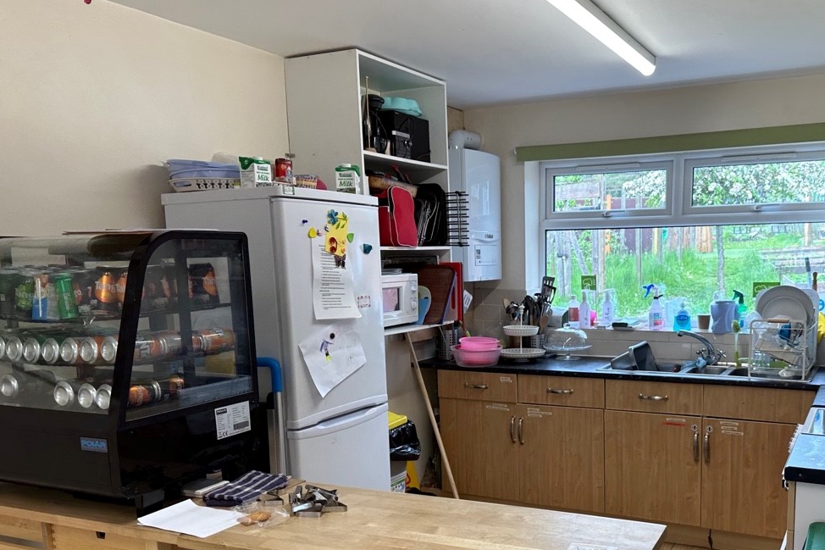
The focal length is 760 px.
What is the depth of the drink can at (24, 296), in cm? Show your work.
Opposite edges: (26, 269), (22, 318)
Actual size ≈ 13.2 cm
Size in the image = √((26 − 22)² + (318 − 269)²) = 49 px
Distance = focal length × actual size / size in the image = 760 × 13.2 / 49 = 204.7 cm
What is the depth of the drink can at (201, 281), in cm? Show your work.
Opposite edges: (203, 263), (203, 304)
Actual size ≈ 11.9 cm
Size in the image = 304 − 263 = 41 px
Distance = focal length × actual size / size in the image = 760 × 11.9 / 41 = 220.6 cm
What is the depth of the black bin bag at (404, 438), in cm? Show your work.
Opposite edges: (407, 420), (407, 461)
Actual size ≈ 19.4 cm
Size in the image = 461 − 420 = 41 px
Distance = focal length × actual size / size in the image = 760 × 19.4 / 41 = 359.6 cm
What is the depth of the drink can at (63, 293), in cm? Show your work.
Opposite edges: (61, 272), (69, 320)
Actual size ≈ 12.6 cm
Size in the image = √((69 − 61)² + (320 − 272)²) = 49 px
Distance = focal length × actual size / size in the image = 760 × 12.6 / 49 = 195.4 cm
